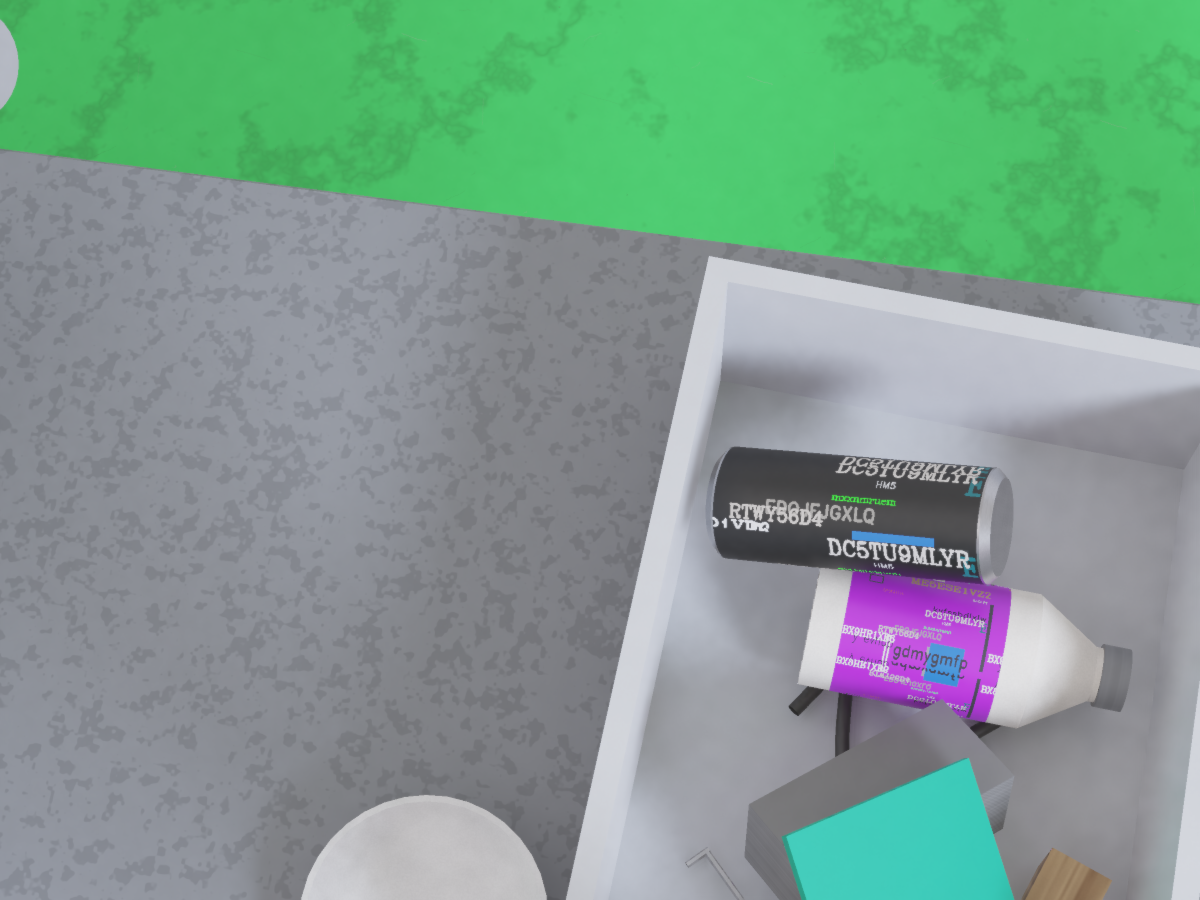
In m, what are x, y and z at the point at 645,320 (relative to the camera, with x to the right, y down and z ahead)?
(0.024, -0.067, 1.222)

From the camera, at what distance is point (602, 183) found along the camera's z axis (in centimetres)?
214.0

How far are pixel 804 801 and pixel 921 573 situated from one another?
0.115 metres

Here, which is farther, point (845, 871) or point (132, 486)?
point (132, 486)

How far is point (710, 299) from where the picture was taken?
1094mm

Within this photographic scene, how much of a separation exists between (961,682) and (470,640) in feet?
0.797

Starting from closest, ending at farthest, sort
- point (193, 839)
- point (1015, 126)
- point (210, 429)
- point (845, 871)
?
point (845, 871), point (193, 839), point (210, 429), point (1015, 126)

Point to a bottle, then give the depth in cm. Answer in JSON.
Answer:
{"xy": [956, 649], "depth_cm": 108.1}

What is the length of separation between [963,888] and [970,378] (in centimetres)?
25.0

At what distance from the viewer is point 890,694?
109.8 centimetres

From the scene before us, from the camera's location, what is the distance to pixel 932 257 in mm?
2107

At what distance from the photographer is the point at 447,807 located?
1.101m

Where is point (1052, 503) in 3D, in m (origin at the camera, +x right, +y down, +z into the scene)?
(0.227, 0.027, 1.178)

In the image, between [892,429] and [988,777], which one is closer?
[988,777]

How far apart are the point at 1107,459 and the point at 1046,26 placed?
3.590 feet

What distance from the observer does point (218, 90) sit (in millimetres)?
2183

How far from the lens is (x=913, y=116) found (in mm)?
2160

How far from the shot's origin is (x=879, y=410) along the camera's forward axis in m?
1.197
